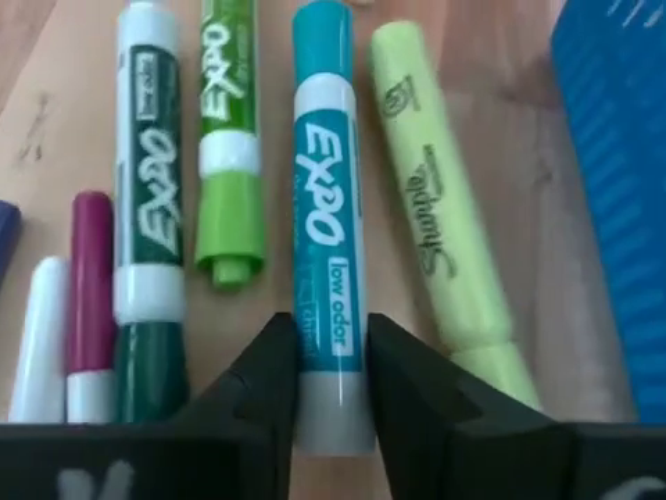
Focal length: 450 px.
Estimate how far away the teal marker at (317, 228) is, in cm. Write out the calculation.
True size ≈ 1.6 cm
Edge pixels: (293, 229), (361, 227)
Apparent size = √((361 - 293)² + (229 - 227)²) = 68 px
Depth = focal length × true size / apparent size = 450 × 1.6 / 68 = 10.6 cm
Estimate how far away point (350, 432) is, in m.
0.091
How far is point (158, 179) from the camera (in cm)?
11.2
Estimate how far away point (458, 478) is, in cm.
5.7
